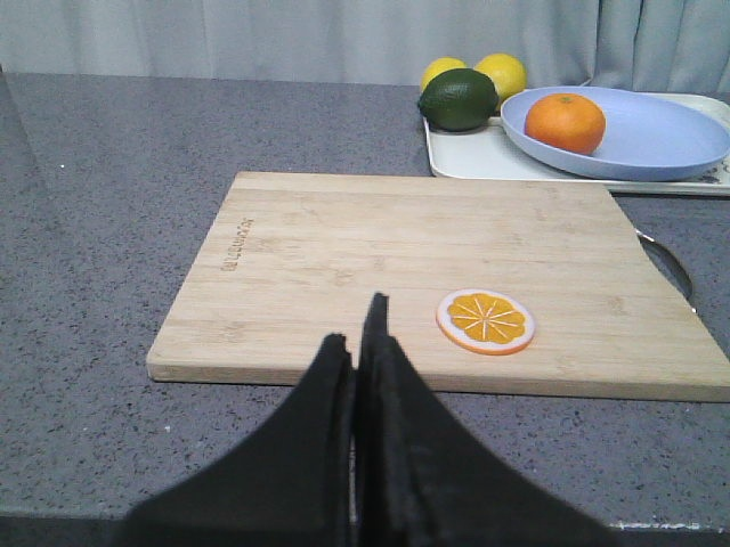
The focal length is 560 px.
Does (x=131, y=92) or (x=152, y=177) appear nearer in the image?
(x=152, y=177)

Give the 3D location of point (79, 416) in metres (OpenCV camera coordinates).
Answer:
(-0.152, 0.090, 0.300)

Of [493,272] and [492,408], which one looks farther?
[493,272]

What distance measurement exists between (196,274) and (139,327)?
0.05 m

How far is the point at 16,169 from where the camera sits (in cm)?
54.6

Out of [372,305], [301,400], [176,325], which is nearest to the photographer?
[301,400]

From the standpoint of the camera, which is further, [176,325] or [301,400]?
[176,325]

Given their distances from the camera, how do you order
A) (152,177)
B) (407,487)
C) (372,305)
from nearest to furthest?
(407,487) < (372,305) < (152,177)

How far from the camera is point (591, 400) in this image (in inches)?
12.45

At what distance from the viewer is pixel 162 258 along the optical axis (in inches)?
16.74

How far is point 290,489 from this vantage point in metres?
0.06

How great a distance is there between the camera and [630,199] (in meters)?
0.52

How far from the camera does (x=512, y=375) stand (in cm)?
31.0

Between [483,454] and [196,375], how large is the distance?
27.1cm

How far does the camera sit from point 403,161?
582 millimetres

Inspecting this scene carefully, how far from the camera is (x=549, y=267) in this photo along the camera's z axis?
0.40 meters

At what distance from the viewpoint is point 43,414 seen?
30.1 centimetres

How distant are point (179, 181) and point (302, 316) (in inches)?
9.99

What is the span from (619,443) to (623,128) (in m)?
0.47

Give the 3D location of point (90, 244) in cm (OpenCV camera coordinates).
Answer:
(-21.4, -0.3, 43.8)

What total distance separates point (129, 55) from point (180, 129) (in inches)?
8.99

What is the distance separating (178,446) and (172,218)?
0.24 metres

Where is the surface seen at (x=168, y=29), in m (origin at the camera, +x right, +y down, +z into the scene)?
(-0.267, -0.296, 0.762)
